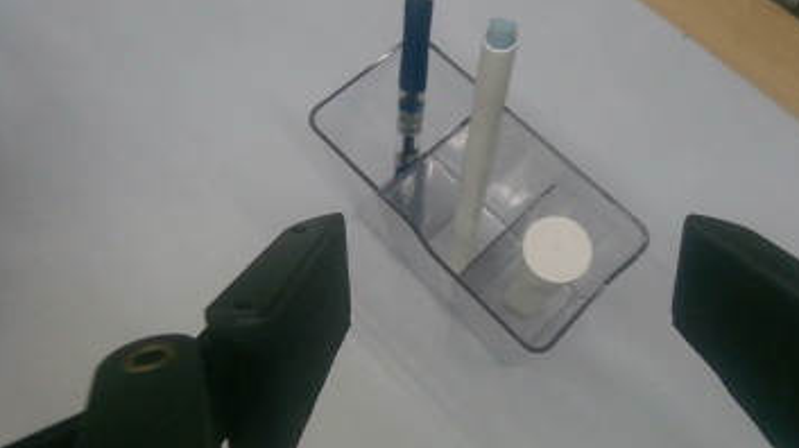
How wide is the small white tube at (557, 245), so I know how far to open the claw? Reply in plain English. The real width of the small white tube at (557, 245) is roughly 2.0cm.
Please tell me the depth of the small white tube at (557, 245) as seen from the camera. Reply in plain English. The z-distance from the camera to the small white tube at (557, 245) is 19.0cm.
